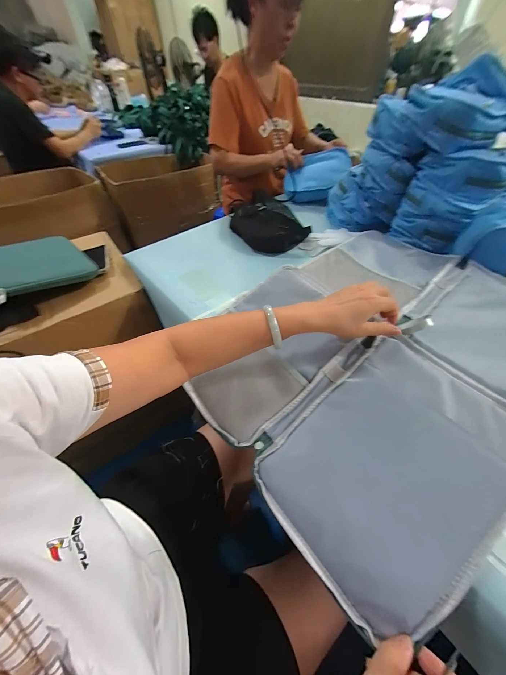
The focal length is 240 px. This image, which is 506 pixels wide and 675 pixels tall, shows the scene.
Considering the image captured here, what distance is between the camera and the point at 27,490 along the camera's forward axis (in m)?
0.172

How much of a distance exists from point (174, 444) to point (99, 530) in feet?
0.984

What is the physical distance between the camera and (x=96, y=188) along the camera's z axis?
3.716 feet

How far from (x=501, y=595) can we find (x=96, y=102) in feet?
10.256

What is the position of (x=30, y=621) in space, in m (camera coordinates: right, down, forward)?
(-0.126, 0.162, 0.135)

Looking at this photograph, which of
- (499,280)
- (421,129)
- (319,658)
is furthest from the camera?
(421,129)

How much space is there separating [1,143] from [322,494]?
206.8 centimetres

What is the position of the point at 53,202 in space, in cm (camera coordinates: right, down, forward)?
(-88.6, -59.9, 109.2)

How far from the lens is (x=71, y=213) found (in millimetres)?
1143

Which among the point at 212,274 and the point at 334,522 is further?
the point at 212,274

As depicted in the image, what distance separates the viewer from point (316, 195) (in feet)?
2.670

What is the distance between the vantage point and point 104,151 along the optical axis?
145.5 cm

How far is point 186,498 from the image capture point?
16.77 inches

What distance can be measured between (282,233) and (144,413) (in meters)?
0.777

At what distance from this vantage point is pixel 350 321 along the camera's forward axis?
0.320 m

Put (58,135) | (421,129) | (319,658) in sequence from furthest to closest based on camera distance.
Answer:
(58,135), (421,129), (319,658)

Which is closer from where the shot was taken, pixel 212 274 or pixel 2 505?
pixel 2 505

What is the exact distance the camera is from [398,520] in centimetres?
25.4

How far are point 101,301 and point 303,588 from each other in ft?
2.371

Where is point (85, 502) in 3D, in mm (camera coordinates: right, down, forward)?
(-148, 147, 211)

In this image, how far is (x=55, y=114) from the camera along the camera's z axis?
1897 millimetres

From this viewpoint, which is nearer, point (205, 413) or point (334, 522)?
point (334, 522)

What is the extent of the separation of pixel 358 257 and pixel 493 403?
364 millimetres
